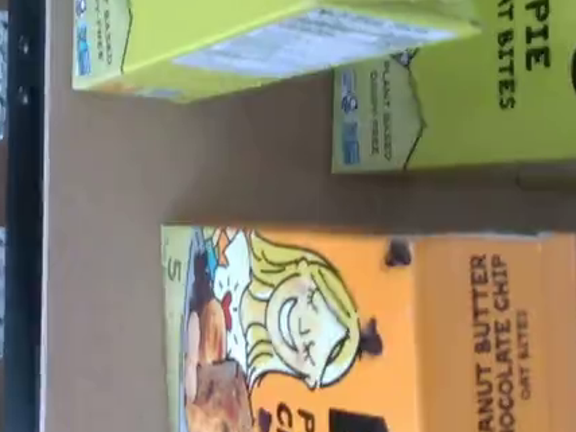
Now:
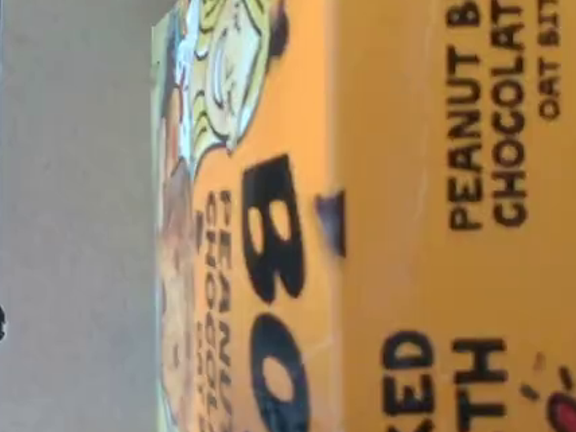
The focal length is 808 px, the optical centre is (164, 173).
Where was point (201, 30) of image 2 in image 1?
[255, 277]
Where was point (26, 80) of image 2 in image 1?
[66, 271]
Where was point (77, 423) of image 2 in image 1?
out of view
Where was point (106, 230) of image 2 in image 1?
[129, 385]
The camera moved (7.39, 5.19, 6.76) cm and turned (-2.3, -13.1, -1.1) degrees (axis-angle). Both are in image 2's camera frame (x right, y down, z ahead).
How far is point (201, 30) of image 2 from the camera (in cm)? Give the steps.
In image 1: (255, 277)
Lens distortion: small
Without the rotation = (255, 277) rotated by (2.3, 13.1, 1.1) degrees = (448, 252)
Shift in x = 448 - 201 = 247 px
Pixels from centre = 448 - 164 = 284 px
Depth = (focal length × move right - pixels from centre × move ahead) / shift = (808 × 7.39 - 284 × 6.76) / 247 = (5971.12 - 1919.84) / 247 = 4051.28 / 247 = 16.4 cm
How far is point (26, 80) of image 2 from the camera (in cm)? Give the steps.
In image 1: (66, 271)
Lens distortion: small
Without the rotation = (66, 271) rotated by (2.3, 13.1, 1.1) degrees = (250, 238)
Shift in x = 250 - 26 = 224 px
Pixels from centre = 250 - 164 = 86 px
Depth = (focal length × move right - pixels from centre × move ahead) / shift = (808 × 7.39 - 86 × 6.76) / 224 = (5971.12 - 581.36) / 224 = 5389.76 / 224 = 24.1 cm
